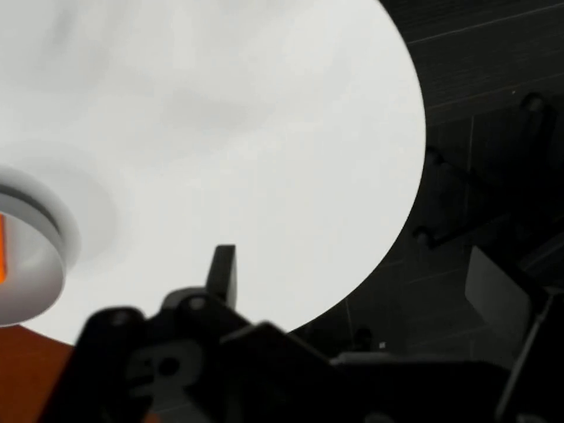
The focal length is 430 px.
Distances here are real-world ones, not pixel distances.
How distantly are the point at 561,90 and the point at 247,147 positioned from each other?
4.523 ft

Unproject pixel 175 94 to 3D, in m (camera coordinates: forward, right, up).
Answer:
(0.445, -0.111, 0.121)

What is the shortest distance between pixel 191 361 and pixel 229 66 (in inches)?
14.81

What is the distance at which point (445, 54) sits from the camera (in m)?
1.304

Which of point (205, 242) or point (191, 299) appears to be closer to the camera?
point (191, 299)

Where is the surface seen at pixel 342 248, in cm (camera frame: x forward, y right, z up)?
(61.9, 8.6, -5.3)

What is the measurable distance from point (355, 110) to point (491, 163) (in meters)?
1.249

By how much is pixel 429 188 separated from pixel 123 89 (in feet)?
4.205

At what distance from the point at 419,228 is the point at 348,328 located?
0.546 m

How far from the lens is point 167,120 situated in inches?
18.13

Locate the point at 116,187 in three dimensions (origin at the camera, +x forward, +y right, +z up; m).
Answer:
(0.496, -0.193, 0.028)

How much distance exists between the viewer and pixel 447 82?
1.357 m

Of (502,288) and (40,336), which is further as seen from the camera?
(40,336)

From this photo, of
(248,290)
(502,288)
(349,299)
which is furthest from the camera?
(349,299)

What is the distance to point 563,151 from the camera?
158.2 cm

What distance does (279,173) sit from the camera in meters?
0.527

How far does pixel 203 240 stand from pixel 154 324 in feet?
1.509

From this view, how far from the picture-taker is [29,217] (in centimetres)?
43.9

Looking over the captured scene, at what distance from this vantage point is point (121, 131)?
458 mm

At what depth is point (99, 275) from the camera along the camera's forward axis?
1.868ft

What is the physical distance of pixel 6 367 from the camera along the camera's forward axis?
187.6cm

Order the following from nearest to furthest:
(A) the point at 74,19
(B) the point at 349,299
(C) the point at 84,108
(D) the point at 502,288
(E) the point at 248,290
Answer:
(D) the point at 502,288 → (A) the point at 74,19 → (C) the point at 84,108 → (E) the point at 248,290 → (B) the point at 349,299

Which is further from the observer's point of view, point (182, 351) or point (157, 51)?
point (157, 51)
